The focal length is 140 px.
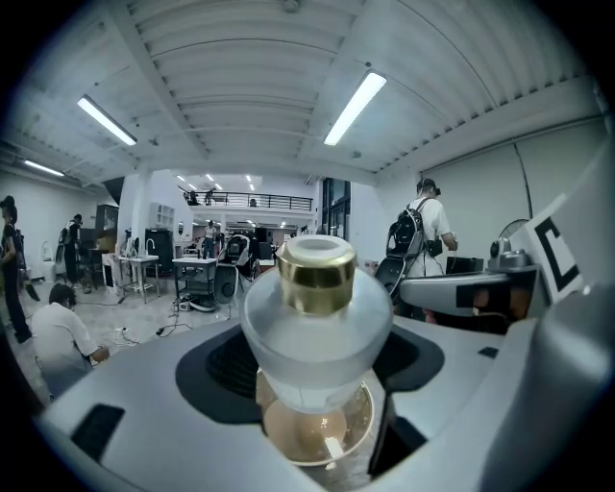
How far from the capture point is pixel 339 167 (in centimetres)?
282.9

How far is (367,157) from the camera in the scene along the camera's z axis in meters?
2.431

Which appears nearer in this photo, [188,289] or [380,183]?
[188,289]

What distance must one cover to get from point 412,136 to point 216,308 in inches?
159.03

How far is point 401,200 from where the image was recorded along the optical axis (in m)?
2.482

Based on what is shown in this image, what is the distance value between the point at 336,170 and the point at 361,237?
186.1 cm

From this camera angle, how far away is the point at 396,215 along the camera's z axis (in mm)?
2629

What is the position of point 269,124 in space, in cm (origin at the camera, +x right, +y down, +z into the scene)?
(-57.5, -172.7, 167.6)

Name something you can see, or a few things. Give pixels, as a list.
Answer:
- small frosted glass container [316, 326]

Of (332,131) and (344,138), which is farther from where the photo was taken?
(344,138)

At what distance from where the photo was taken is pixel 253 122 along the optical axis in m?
1.609

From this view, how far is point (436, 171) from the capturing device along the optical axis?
1.861 metres

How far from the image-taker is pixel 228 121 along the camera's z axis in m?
1.510

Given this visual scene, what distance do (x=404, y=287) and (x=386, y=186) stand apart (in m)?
3.357

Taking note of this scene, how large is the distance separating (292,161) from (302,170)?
25.4cm

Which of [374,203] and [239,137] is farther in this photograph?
[374,203]

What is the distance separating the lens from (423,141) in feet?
5.498

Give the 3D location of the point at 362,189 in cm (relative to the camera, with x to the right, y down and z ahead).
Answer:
(140.3, -149.9, 362.2)
